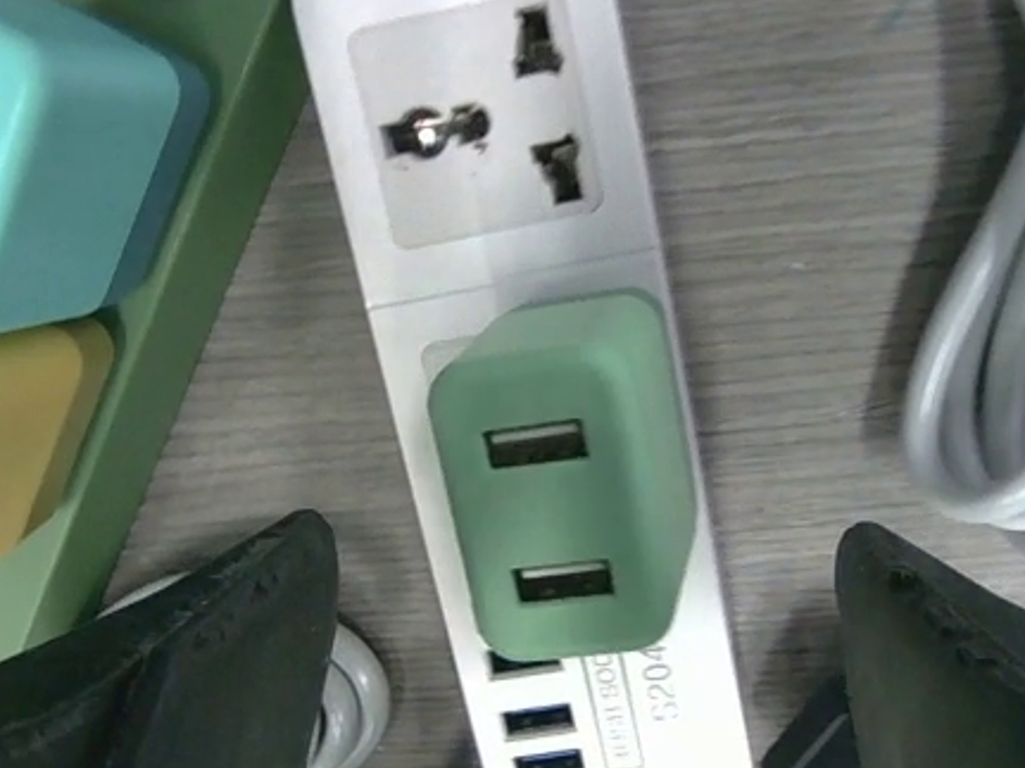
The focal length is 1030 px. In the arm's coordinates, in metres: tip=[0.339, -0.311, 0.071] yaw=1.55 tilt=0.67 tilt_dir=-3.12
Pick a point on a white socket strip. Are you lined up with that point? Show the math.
White socket strip: pixel (498, 227)
Where the gripper would land, going straight down: (581, 548)
Offset right in the image ≈ -0.014 m
Offset up in the image ≈ 0.046 m
Image right, in the arm's axes = (cos(yaw), sin(yaw)) = (cos(1.55), sin(1.55)) = (0.021, 1.000)
Image up, in the arm's axes = (-sin(yaw), cos(yaw)) = (-1.000, 0.021)
Move = offset right · image right + offset up · image up = -0.014 · (0.021, 1.000) + 0.046 · (-1.000, 0.021) = (-0.046, -0.013) m
Target = tip + move = (0.339, -0.311) + (-0.046, -0.013) = (0.293, -0.324) m
Distance to move = √((-0.046)² + (-0.013)²) = 0.048 m
Lined up (within 0.02 m)? 0.048 ≥ 0.02, so no
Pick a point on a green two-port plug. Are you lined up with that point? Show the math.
Green two-port plug: pixel (560, 436)
Where the gripper would land, going straight down: (581, 548)
Offset right in the image ≈ -0.001 m
Offset up in the image ≈ 0.022 m
Image right, in the arm's axes = (cos(yaw), sin(yaw)) = (cos(1.55), sin(1.55)) = (0.021, 1.000)
Image up, in the arm's axes = (-sin(yaw), cos(yaw)) = (-1.000, 0.021)
Move = offset right · image right + offset up · image up = -0.001 · (0.021, 1.000) + 0.022 · (-1.000, 0.021) = (-0.022, -0.001) m
Target = tip + move = (0.339, -0.311) + (-0.022, -0.001) = (0.317, -0.312) m
Distance to move = √((-0.022)² + (-0.001)²) = 0.022 m
Lined up (within 0.02 m)? 0.022 ≥ 0.02, so no
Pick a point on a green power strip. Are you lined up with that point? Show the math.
Green power strip: pixel (29, 597)
Where the gripper would land, going straight down: (581, 548)
Offset right in the image ≈ -0.102 m
Offset up in the image ≈ -0.020 m
Image right, in the arm's axes = (cos(yaw), sin(yaw)) = (cos(1.55), sin(1.55)) = (0.021, 1.000)
Image up, in the arm's axes = (-sin(yaw), cos(yaw)) = (-1.000, 0.021)
Move = offset right · image right + offset up · image up = -0.102 · (0.021, 1.000) + (-0.020) · (-1.000, 0.021) = (0.018, -0.102) m
Target = tip + move = (0.339, -0.311) + (0.018, -0.102) = (0.357, -0.413) m
Distance to move = √(0.018² + (-0.102)²) = 0.104 m
Lined up (within 0.02 m)? 0.104 ≥ 0.02, so no
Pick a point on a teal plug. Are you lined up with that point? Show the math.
Teal plug: pixel (1, 134)
Where the gripper would land, going straight down: (581, 548)
Offset right in the image ≈ -0.065 m
Offset up in the image ≈ 0.057 m
Image right, in the arm's axes = (cos(yaw), sin(yaw)) = (cos(1.55), sin(1.55)) = (0.021, 1.000)
Image up, in the arm's axes = (-sin(yaw), cos(yaw)) = (-1.000, 0.021)
Move = offset right · image right + offset up · image up = -0.065 · (0.021, 1.000) + 0.057 · (-1.000, 0.021) = (-0.058, -0.064) m
Target = tip + move = (0.339, -0.311) + (-0.058, -0.064) = (0.281, -0.375) m
Distance to move = √((-0.058)² + (-0.064)²) = 0.086 m
Lined up (within 0.02 m)? 0.086 ≥ 0.02, so no
